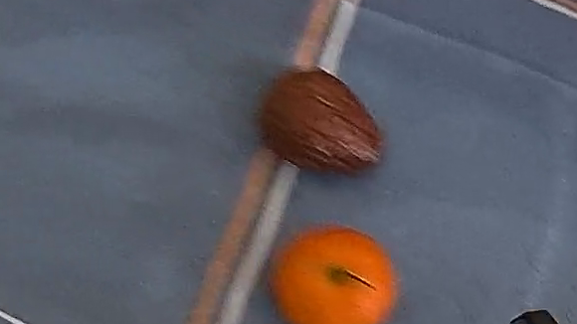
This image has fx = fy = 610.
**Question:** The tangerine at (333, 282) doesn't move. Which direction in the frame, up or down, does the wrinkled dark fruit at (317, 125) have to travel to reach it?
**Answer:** down

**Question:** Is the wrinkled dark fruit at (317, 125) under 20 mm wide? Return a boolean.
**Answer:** false

